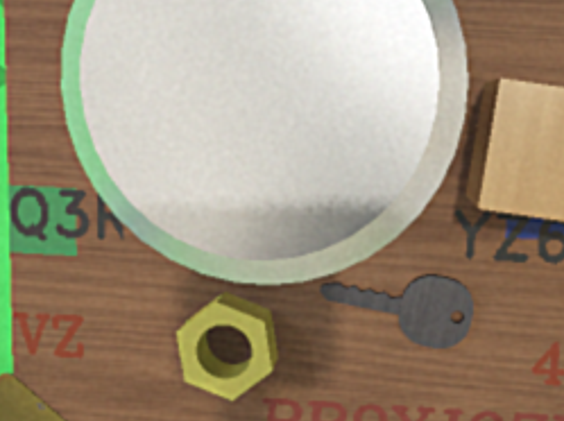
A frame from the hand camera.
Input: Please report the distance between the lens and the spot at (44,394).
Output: about 25.7 centimeters
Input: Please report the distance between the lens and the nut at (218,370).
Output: about 24.1 centimeters
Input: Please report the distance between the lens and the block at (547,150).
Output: about 19.6 centimeters
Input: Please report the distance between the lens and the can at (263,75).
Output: about 10.2 centimeters
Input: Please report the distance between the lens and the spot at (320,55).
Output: about 10.1 centimeters
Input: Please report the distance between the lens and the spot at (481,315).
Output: about 23.6 centimeters
